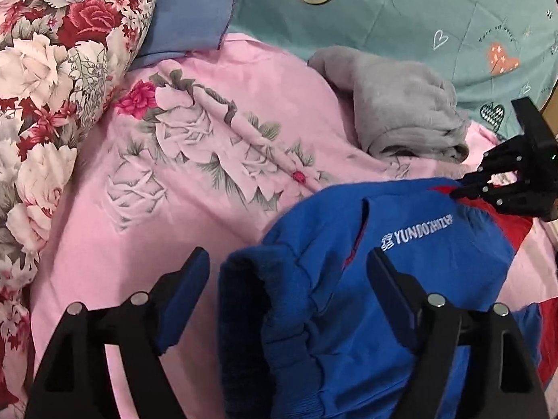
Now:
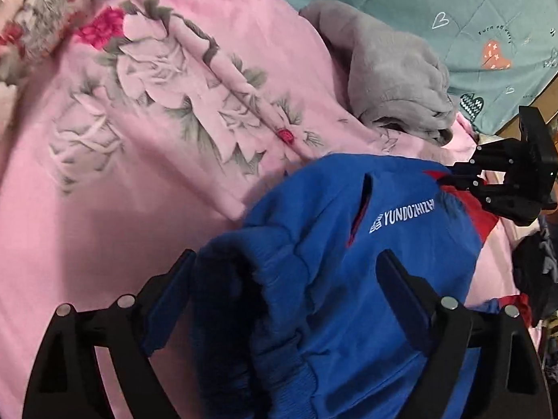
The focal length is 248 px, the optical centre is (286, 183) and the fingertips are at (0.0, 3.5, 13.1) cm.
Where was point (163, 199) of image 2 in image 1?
[199, 233]
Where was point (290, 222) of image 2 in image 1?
[292, 240]
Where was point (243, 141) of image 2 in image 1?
[263, 185]
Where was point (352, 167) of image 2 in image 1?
[349, 195]
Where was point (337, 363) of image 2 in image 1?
[349, 366]
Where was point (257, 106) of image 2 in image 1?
[272, 155]
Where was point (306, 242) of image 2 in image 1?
[306, 255]
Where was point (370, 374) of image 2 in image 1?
[381, 378]
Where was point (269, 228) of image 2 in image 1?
[275, 245]
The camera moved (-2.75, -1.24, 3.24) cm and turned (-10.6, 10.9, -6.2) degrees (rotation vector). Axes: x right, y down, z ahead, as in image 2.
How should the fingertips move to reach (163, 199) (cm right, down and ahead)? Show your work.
In image 1: (199, 233)
Lens distortion: large, but it has little effect on this depth
With the camera's turn undone = (199, 233) rotated by (10.6, -10.9, 6.2) degrees = (141, 176)
Shift in y = 176 − 199 = -23 px
Pixels from centre = 176 − 183 = -7 px
Depth = (focal length × move down − pixels from centre × move ahead) ÷ shift = (248 × (-1.24) − (-7) × 3.24) ÷ (-23) = (-307.52 − (-22.68)) ÷ (-23) = -284.84 ÷ (-23) = 12.4 cm
Right of the camera ≈ -6.8 cm
Down from the camera ≈ 0.9 cm
Offset = (right, down, depth) − fingertips = (-6.8, 0.9, 12.4) − (0.0, 3.5, 13.1) = (-6.8, -2.6, -0.7) cm
Between the fingers? no
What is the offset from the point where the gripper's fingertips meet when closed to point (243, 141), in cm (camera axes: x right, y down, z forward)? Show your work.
In image 1: (263, 185)
Lens distortion: small
With the camera's turn undone = (263, 185) rotated by (10.6, -10.9, 6.2) degrees = (216, 132)
Shift in x = 216 − 243 = -27 px
Pixels from centre = 216 − 286 = -70 px
Depth = (focal length × move right − pixels from centre × move ahead) ÷ shift = (248 × (-2.75) − (-70) × 3.24) ÷ (-27) = (-682 − (-226.8)) ÷ (-27) = -455.2 ÷ (-27) = 16.9 cm
Right of the camera = (x − centre x) × depth ÷ focal length = (243 − 286) × 16.9 ÷ 248 = -2.9 cm
Down from the camera = (y − centre y) × depth ÷ focal length = (141 − 183) × 16.9 ÷ 248 = -2.9 cm
Offset = (right, down, depth) − fingertips = (-2.9, -2.9, 16.9) − (0.0, 3.5, 13.1) = (-2.9, -6.4, 3.8) cm
Between the fingers? no
